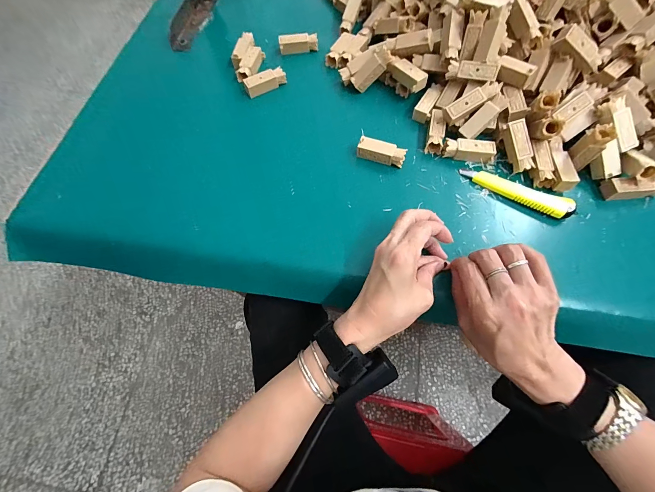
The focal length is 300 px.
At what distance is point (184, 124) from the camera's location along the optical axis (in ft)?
1.482

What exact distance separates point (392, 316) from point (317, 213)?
0.516 feet

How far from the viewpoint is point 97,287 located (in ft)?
3.563

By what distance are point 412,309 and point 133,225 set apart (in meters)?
0.347

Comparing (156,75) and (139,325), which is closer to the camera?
(156,75)

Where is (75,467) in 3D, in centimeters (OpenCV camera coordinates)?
(-74.6, 65.5, 87.7)

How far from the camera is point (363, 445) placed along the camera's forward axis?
401 millimetres

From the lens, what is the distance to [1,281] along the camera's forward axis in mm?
1092

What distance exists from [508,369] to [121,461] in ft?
3.658

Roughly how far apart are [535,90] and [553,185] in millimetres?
130

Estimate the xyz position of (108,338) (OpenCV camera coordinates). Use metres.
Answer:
(-0.758, 0.320, 1.024)

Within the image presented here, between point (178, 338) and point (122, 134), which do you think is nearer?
point (122, 134)

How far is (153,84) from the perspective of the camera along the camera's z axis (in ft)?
1.610

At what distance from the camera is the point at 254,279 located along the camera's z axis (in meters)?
0.356

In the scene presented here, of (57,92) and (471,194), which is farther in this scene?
(57,92)

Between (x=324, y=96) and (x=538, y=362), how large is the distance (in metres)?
0.428

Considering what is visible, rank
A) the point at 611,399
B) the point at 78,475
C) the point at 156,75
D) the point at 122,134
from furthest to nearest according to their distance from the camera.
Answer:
the point at 78,475 > the point at 156,75 > the point at 122,134 > the point at 611,399

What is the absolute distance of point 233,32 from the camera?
1.777 ft

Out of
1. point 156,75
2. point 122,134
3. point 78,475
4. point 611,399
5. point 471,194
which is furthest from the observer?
point 78,475

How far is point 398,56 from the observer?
41.5 centimetres

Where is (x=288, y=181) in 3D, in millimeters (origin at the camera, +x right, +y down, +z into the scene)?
(-50, -84, 386)

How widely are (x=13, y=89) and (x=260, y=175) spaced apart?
1.933 meters

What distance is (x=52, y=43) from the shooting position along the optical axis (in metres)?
1.585
